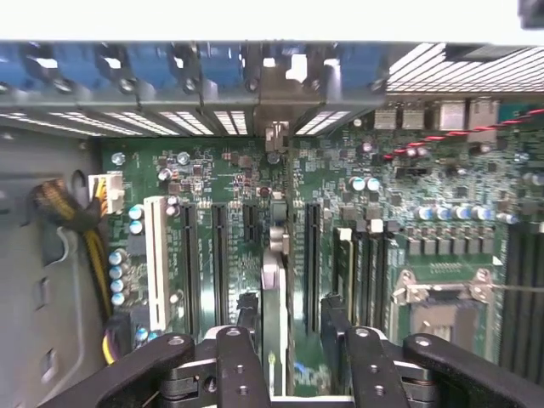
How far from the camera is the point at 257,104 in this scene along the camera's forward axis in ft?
0.371

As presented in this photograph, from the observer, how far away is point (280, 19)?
6.9 centimetres

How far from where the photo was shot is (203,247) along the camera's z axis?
0.737 feet

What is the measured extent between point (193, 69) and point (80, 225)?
0.331 ft

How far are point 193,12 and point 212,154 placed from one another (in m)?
0.153

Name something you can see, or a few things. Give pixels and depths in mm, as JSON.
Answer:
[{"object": "gpu", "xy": [274, 298], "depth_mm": 156}, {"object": "green motherboard", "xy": [425, 178], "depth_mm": 227}]

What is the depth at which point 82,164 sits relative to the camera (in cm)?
20.3

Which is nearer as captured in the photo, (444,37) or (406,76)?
(444,37)

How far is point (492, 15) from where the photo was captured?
0.232 ft

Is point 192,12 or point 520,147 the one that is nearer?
point 192,12

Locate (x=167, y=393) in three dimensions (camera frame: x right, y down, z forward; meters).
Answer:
(-0.028, 0.050, 0.089)

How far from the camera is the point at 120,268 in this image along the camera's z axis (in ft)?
0.715

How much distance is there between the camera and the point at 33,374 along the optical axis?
0.519ft

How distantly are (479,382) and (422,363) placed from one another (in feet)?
0.051

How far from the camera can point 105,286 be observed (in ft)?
0.713

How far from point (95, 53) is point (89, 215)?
94mm

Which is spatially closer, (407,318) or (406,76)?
(406,76)

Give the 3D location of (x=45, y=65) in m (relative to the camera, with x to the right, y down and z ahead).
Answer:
(-0.070, -0.044, 0.103)
